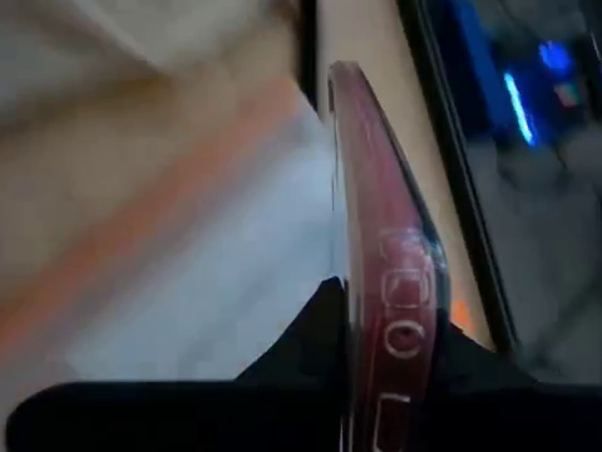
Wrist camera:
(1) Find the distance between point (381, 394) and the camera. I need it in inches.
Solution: around 2.2 inches
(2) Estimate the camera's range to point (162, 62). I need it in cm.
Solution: around 25.6 centimeters
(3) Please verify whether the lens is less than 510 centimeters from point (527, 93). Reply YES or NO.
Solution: YES
